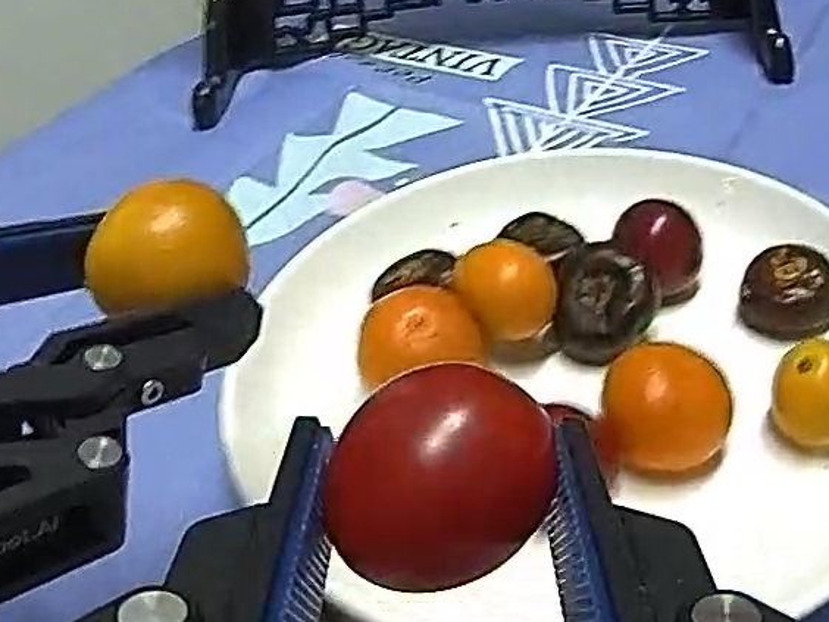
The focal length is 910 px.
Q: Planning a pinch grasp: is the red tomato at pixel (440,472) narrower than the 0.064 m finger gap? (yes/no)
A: Yes
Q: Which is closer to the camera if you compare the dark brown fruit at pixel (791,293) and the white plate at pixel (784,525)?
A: white plate
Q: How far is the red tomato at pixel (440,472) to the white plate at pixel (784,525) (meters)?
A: 0.207
